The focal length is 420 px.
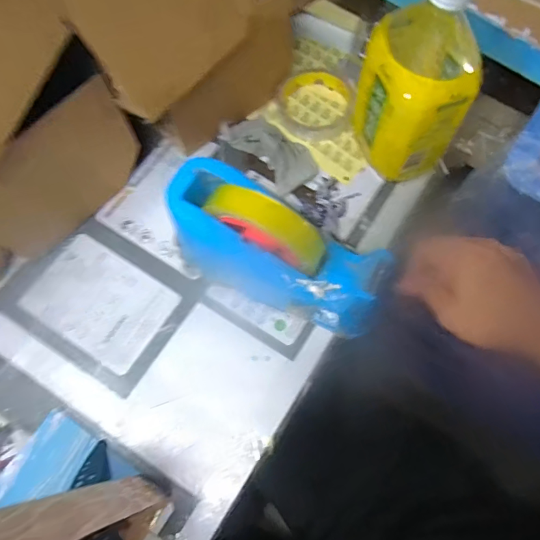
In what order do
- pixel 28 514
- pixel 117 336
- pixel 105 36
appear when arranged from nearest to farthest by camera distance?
pixel 28 514 → pixel 105 36 → pixel 117 336

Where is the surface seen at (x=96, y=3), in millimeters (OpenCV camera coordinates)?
(-120, -185, 304)

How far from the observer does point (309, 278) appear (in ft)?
1.143

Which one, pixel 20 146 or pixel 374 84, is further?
pixel 374 84

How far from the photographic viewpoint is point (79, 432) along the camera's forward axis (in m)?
0.382

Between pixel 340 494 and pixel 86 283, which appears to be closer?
pixel 86 283

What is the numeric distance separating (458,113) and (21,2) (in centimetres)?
33.6

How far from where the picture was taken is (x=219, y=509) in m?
0.362

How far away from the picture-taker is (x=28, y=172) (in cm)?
35.5

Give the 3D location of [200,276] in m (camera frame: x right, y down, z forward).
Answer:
(-0.068, 0.007, 0.428)

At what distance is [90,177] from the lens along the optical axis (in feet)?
1.370

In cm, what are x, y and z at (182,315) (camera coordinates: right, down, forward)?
(-8.4, 4.4, 41.9)

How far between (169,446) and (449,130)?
382 mm

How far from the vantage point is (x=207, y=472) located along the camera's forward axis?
1.228 feet

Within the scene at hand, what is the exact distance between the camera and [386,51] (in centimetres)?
34.0

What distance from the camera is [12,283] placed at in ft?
1.431

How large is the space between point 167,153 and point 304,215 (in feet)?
0.561

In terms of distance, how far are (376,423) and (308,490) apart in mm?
113

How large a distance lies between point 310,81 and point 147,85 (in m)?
0.212

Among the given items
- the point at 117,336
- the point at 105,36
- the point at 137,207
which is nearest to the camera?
the point at 105,36

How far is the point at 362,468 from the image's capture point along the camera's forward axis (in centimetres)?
48.2

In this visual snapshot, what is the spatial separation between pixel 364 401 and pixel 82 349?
1.021 feet
